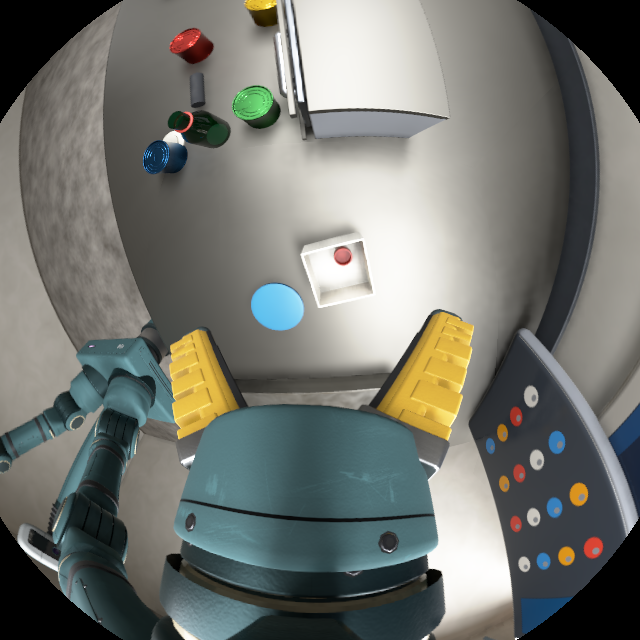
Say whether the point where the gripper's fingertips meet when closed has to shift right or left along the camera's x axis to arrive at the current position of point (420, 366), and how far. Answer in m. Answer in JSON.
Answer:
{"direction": "right", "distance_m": 0.036}

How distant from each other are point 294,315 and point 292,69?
0.42m

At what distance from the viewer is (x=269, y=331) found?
0.49 m

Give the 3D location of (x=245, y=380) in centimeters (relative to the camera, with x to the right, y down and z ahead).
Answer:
(-20.0, 16.2, 57.1)

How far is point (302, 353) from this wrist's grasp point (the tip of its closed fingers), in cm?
41.1

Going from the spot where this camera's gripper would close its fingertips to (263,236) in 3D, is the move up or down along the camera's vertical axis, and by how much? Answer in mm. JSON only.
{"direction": "up", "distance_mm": 160}

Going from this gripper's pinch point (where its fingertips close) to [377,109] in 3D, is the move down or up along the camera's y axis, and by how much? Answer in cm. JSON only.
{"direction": "up", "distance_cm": 22.8}

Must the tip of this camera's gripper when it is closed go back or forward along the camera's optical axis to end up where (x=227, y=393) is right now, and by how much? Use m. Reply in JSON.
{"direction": "back", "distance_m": 0.046}

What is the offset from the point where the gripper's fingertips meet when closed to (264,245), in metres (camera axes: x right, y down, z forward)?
(-0.099, -0.146, 0.268)

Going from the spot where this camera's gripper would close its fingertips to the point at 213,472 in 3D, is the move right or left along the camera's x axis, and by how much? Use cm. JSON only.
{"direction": "left", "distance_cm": 1.9}

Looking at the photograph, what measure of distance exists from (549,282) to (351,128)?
621 mm

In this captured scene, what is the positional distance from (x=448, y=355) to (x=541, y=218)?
56.8 cm

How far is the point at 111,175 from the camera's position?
275mm

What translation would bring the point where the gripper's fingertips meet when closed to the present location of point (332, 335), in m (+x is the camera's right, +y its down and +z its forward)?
(0.028, 0.022, 0.372)

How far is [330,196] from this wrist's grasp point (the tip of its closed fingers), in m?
0.31

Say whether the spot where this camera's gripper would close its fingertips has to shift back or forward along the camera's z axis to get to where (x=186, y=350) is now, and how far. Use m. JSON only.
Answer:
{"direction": "back", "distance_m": 0.024}

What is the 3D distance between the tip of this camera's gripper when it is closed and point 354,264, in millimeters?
309

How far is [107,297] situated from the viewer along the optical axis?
1.43 m

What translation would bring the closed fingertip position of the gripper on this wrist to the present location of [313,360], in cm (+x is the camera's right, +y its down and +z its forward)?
(-1.4, 8.5, 41.4)

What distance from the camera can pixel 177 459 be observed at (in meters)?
2.67
